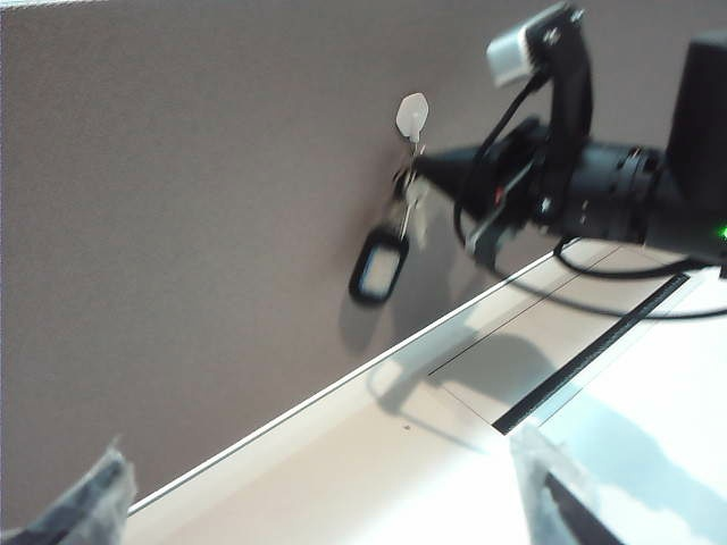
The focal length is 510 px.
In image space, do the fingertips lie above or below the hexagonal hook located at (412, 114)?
Below.
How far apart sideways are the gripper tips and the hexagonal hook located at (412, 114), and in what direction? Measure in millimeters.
Right: 35 millimeters.
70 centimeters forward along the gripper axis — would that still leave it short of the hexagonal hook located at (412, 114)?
No.
